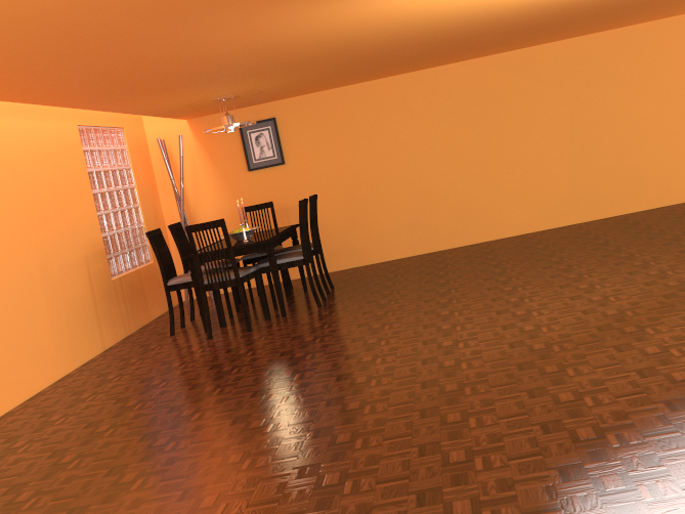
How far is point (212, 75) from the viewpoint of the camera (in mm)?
5699

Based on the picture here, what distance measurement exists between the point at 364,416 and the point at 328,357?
1259 mm

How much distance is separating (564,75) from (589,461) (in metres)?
6.23

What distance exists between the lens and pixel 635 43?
8232 mm

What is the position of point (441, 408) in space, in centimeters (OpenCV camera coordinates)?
(39, 58, 355)

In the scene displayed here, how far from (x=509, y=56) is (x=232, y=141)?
108 inches

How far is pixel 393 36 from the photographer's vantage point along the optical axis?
18.3 ft

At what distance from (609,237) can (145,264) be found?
158 inches

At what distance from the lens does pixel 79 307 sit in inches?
258

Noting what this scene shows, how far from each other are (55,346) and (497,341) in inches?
122

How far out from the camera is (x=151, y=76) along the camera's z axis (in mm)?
5184

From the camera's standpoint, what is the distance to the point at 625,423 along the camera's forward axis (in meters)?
2.94

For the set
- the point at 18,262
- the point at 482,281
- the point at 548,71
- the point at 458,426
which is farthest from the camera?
the point at 548,71

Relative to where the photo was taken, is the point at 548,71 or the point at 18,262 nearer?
the point at 18,262

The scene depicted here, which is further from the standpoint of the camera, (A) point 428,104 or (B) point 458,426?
(A) point 428,104

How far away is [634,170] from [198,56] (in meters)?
5.01

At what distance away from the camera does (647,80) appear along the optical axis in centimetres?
827

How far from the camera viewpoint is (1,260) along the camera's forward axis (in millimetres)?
5563

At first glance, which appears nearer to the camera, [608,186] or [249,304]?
[249,304]

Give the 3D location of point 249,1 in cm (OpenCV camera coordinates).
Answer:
(-37, -102, 359)

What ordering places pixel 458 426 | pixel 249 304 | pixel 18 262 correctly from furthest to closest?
pixel 249 304 → pixel 18 262 → pixel 458 426

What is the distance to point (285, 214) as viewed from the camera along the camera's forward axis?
875cm

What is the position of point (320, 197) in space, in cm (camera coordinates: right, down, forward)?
(-20, -58, 870)
